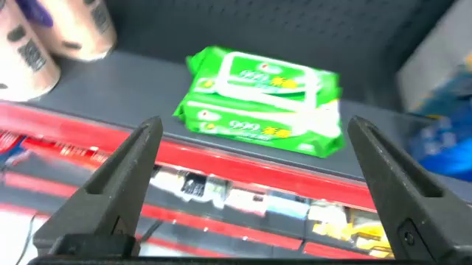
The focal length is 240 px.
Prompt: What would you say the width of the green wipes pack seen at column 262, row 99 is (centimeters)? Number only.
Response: 11.0

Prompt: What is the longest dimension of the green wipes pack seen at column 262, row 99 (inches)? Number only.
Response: 6.9

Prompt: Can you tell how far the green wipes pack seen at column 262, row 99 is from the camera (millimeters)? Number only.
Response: 273

